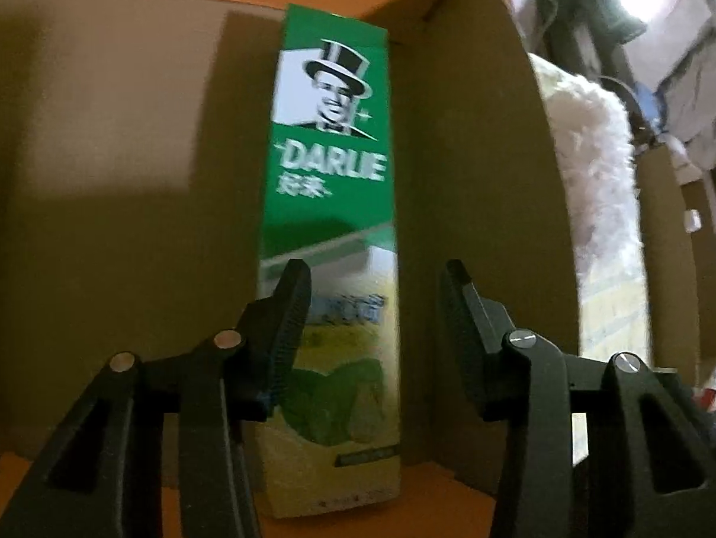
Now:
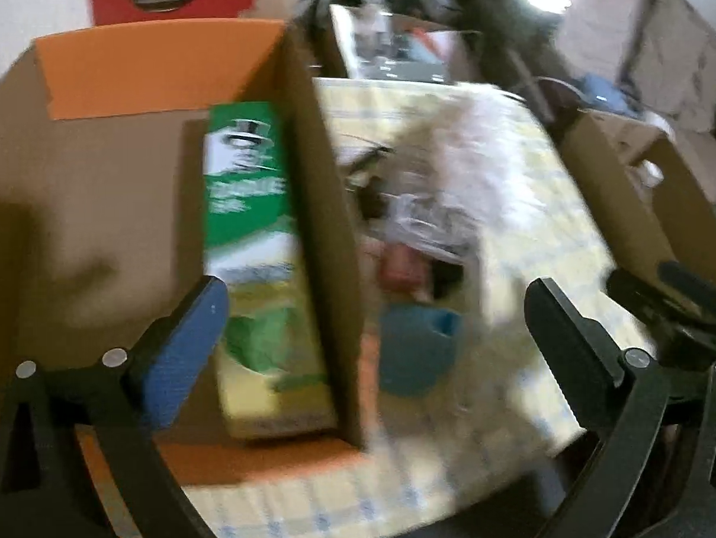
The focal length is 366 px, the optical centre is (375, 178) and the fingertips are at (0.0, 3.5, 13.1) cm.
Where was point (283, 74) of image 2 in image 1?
[451, 7]
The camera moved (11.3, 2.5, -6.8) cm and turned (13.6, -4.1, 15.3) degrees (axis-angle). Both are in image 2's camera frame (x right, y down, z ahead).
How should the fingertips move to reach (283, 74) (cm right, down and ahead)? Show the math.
Same point in image 1: (451, 7)
Lens distortion: noticeable, but triangulation still works here
Corrected for the turn = (451, 7) rotated by (-13.6, 4.1, -15.3) degrees = (437, 86)
Disparity in x = 437 - 283 = 154 px
Pixels from centre = 437 - 375 = 62 px
Depth = (focal length * move right - pixels from centre * move ahead) / disparity = (366 * 11.3 - 62 * (-6.8)) / 154 = (4135.8 - (-421.6)) / 154 = 4557.4 / 154 = 29.6 cm
Right of the camera ≈ -7.8 cm
Down from the camera ≈ -8.8 cm
Offset = (right, down, depth) - fingertips = (-7.8, -8.8, 29.6) - (0.0, 3.5, 13.1) = (-7.8, -12.3, 16.5) cm
Would the fingertips close on that exact spot? no
